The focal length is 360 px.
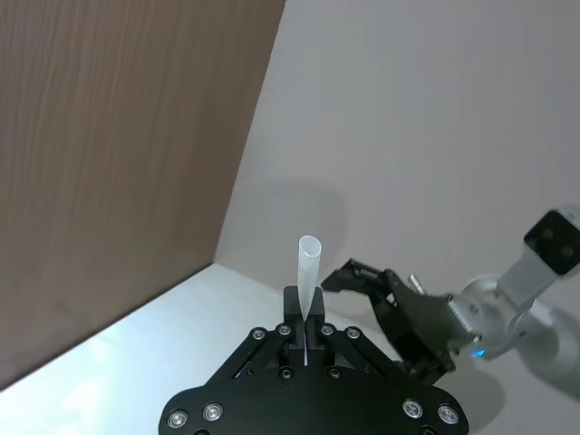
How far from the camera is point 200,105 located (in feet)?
1.781

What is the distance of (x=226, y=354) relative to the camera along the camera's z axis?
55.3 centimetres

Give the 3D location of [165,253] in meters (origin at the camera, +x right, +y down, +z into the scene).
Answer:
(-0.220, 0.061, 0.634)

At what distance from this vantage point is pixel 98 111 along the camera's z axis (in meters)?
0.364

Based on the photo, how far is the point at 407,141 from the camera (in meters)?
0.649

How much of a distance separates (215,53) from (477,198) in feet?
1.646

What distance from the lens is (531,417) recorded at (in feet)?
2.113

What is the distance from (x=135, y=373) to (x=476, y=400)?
61.1cm

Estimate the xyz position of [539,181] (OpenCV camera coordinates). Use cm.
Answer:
(42.3, -6.3, 59.6)

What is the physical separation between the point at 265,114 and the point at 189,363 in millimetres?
480

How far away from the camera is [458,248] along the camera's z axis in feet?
2.162

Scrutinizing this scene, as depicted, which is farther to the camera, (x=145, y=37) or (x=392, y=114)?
(x=392, y=114)

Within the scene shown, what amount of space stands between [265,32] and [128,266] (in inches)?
18.26

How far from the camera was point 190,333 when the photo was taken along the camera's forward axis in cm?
57.5

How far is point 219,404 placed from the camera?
123 millimetres

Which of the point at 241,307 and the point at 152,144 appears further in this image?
the point at 241,307
